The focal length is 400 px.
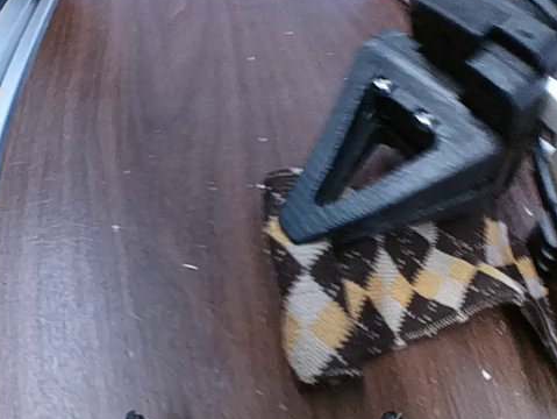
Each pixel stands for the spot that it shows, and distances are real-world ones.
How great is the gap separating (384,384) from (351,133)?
0.094 m

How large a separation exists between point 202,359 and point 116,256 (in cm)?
5.0

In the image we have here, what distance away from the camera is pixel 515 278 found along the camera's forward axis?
0.171 meters

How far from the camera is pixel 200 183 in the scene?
16.6cm

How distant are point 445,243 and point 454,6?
108mm

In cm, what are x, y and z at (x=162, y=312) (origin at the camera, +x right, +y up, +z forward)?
(-4.0, -3.6, 13.0)

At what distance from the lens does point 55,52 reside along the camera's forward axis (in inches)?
7.75

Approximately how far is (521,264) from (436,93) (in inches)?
4.56

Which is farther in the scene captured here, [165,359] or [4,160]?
[4,160]

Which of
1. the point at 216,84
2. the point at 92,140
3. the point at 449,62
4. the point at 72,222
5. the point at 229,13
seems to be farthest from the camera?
the point at 229,13

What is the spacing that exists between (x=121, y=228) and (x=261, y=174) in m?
0.066

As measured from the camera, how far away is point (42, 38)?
0.666ft

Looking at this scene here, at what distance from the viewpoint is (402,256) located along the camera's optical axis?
0.161 metres

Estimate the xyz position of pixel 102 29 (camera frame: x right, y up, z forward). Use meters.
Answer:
(-0.111, 0.117, 0.219)

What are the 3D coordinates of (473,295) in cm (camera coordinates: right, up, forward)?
(8.2, -3.5, 14.9)

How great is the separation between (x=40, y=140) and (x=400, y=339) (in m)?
0.180

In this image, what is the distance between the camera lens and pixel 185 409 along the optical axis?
11.4cm

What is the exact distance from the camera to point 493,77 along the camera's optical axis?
0.098m

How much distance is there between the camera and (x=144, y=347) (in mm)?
122

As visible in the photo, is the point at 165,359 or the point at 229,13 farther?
the point at 229,13

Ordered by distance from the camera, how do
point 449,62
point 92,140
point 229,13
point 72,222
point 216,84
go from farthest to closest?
1. point 229,13
2. point 216,84
3. point 92,140
4. point 72,222
5. point 449,62

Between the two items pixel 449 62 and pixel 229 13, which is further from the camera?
pixel 229 13

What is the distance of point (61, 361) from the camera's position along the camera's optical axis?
4.37 inches
